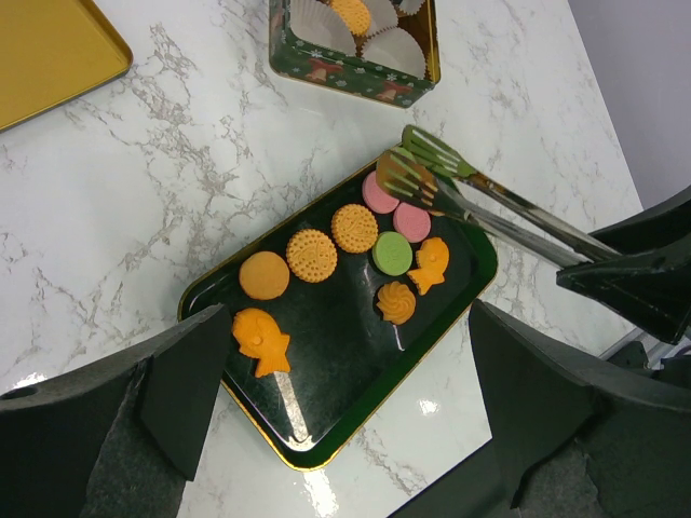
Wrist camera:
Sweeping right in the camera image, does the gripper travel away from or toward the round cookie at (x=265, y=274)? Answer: away from
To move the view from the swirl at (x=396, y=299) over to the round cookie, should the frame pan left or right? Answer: left
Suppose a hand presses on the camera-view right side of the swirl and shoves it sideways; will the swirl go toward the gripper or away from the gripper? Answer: toward the gripper
